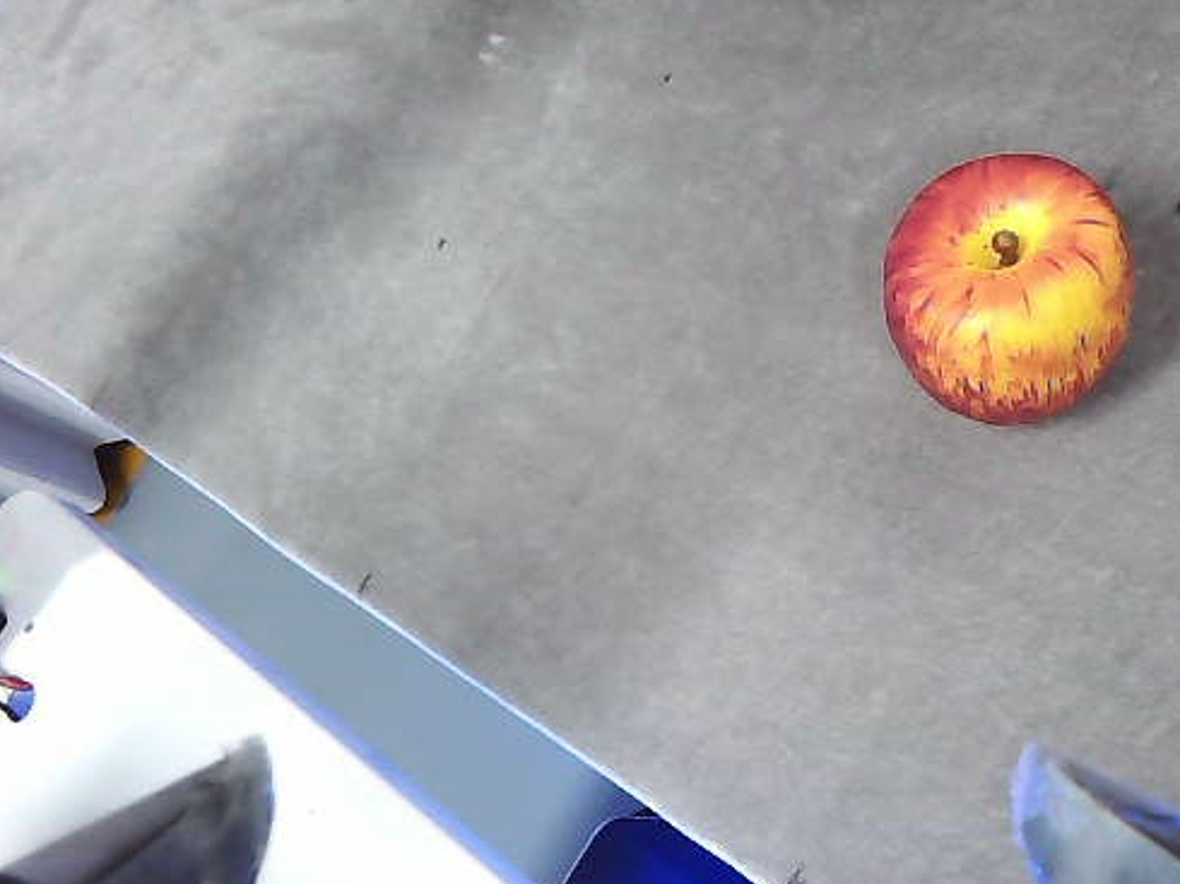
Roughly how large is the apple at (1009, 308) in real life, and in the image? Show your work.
True size ≈ 7.6 cm
Opposite edges: (1009, 155), (1009, 422)
Size in the image = 422 - 155 = 267 px
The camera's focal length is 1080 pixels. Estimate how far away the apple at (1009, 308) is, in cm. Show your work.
Depth = focal length · true size / size in the image = 1080 · 7.6 / 267 = 30.7 cm
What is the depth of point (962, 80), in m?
0.397
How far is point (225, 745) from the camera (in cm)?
45.6
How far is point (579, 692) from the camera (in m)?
0.395
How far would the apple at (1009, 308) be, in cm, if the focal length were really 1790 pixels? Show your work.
Depth = focal length · true size / size in the image = 1790 · 7.6 / 267 = 51.0 cm
